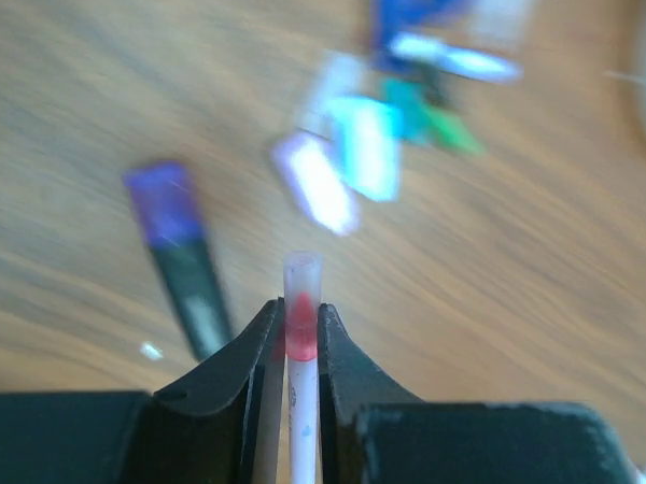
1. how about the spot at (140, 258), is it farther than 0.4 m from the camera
No
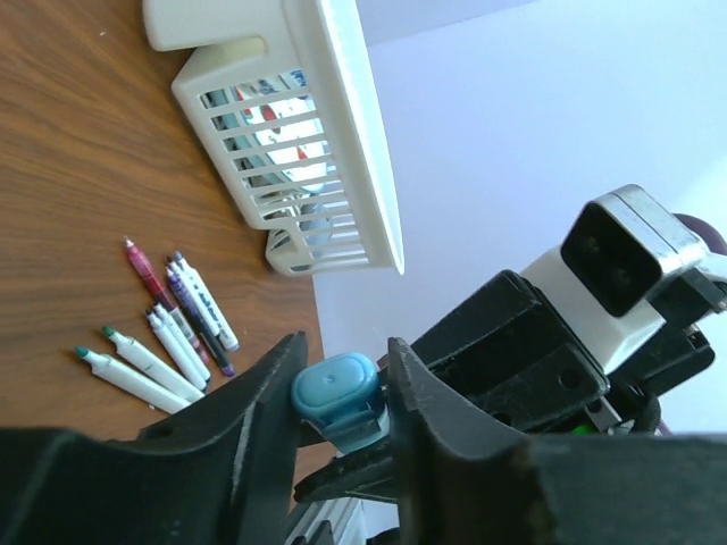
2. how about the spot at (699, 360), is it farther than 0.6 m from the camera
No
